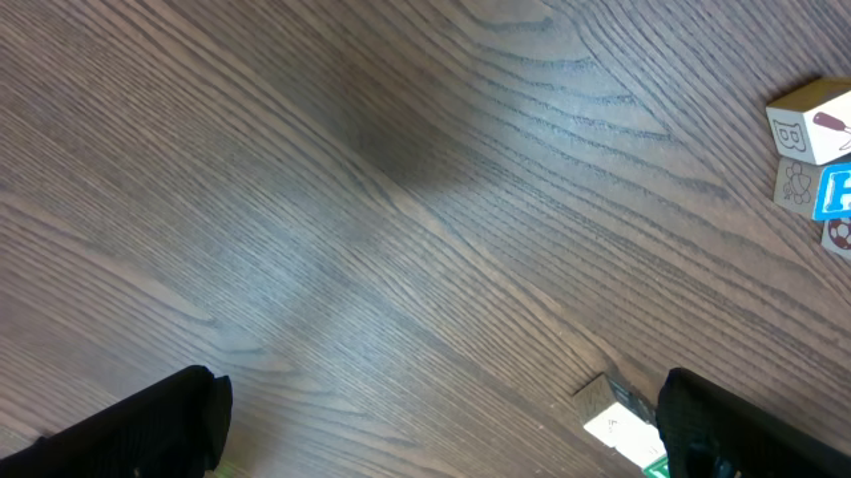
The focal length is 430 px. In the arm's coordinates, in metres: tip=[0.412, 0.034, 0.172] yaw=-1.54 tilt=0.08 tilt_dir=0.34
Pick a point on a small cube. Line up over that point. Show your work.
Small cube: pixel (811, 113)
Where the gripper would land: (433, 185)
Gap right in the image ≈ 0.183 m
Gap up in the image ≈ 0.047 m
Image right, in the arm's axes = (cos(yaw), sin(yaw)) = (cos(-1.54), sin(-1.54)) = (0.031, -1.000)
Image up, in the arm's axes = (-sin(yaw), cos(yaw)) = (1.000, 0.031)
Move = gap right × image right + gap up × image up = 0.183 × (0.031, -1.000) + 0.047 × (1.000, 0.031) = (0.053, -0.182) m
Target = tip + move = (0.412, 0.034) + (0.053, -0.182) = (0.465, -0.148) m
Distance to move = √(0.053² + (-0.182)²) = 0.190 m
Lined up to begin with (within 0.02 m)? 0.190 ≥ 0.02, so no
